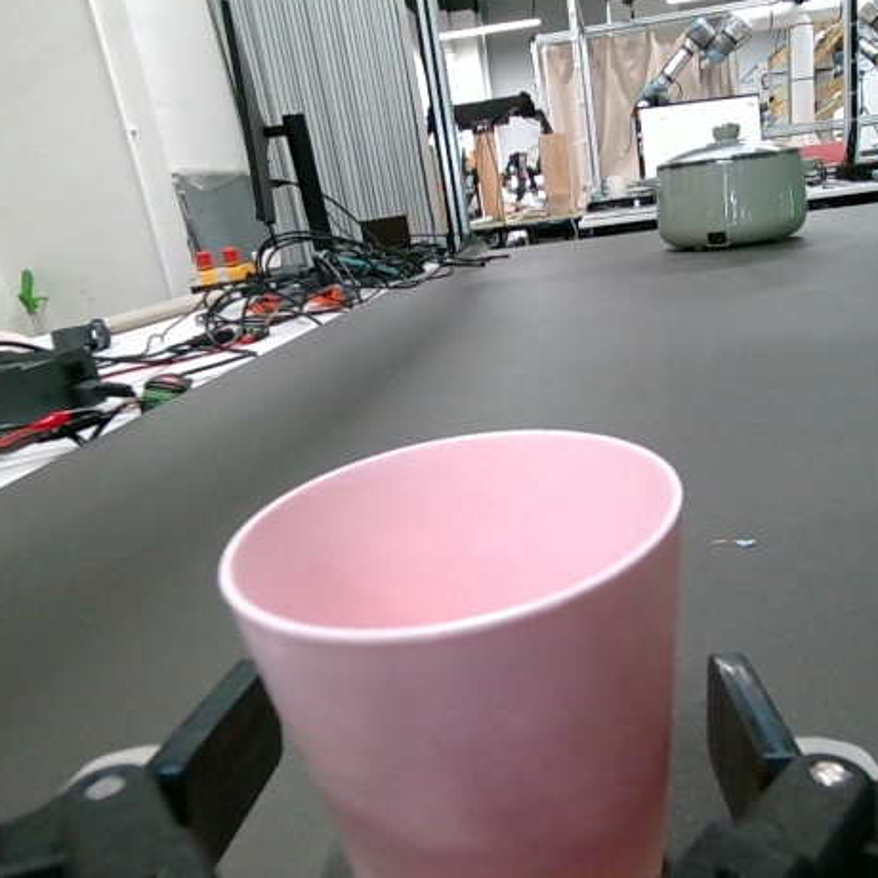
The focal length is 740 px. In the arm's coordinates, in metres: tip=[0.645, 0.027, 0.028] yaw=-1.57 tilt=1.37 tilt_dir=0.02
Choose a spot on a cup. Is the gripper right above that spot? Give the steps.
Cup: pixel (464, 659)
Where the gripper would land: (498, 707)
Error right in the picture ≈ 0.009 m (measured parallel to the ground, though from here the point appears left of the landing spot)
Error up in the picture ≈ -0.063 m (measured parallel to the ground, though from here the point appears above the landing spot)
Picture right, in the arm's axes = (cos(yaw), sin(yaw)) = (cos(-1.57), sin(-1.57)) = (0.001, -1.000)
Picture up, in the arm's axes = (-sin(yaw), cos(yaw)) = (1.000, 0.001)
Move = error right * picture right + error up * picture up = 0.009 * (0.001, -1.000) + (-0.063) * (1.000, 0.001) = (-0.063, -0.009) m
Goal = tip + move = (0.645, 0.027) + (-0.063, -0.009) = (0.582, 0.018) m
Length of the move = sqrt((-0.063)^2 + (-0.009)^2) = 0.064 m
Lined up (within 0.02 m)? 0.064 >= 0.02, so no
